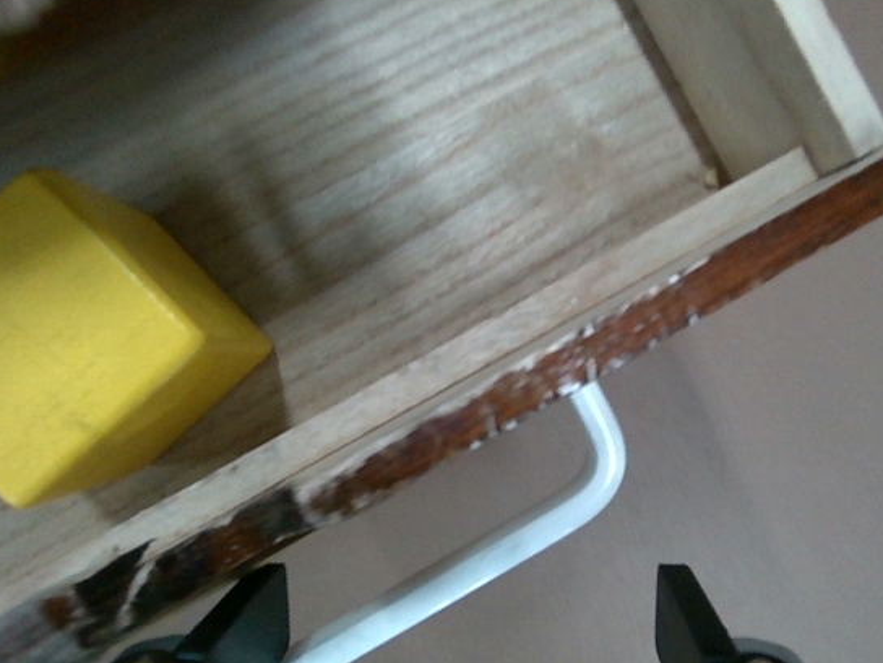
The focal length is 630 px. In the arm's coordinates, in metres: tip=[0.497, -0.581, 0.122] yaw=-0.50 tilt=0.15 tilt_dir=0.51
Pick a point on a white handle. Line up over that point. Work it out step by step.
White handle: at (474, 567)
Going straight down, the gripper lands at: (467, 504)
Offset right in the picture ≈ 0.001 m
Offset up in the picture ≈ 0.012 m (as if seen from straight overhead; perspective puts the point's pixel below the landing spot)
Picture right, in the arm's axes = (cos(yaw), sin(yaw)) = (cos(-0.50), sin(-0.50)) = (0.878, -0.479)
Picture up, in the arm's axes = (-sin(yaw), cos(yaw)) = (0.479, 0.878)
Move = offset right · picture right + offset up · picture up = 0.001 · (0.878, -0.479) + 0.012 · (0.479, 0.878) = (0.007, 0.010) m
Goal = tip + move = (0.497, -0.581) + (0.007, 0.010) = (0.504, -0.571) m
Distance to move = √(0.007² + 0.010²) = 0.012 m
Lined up before the move (within 0.02 m)? 0.012 < 0.02, so yes
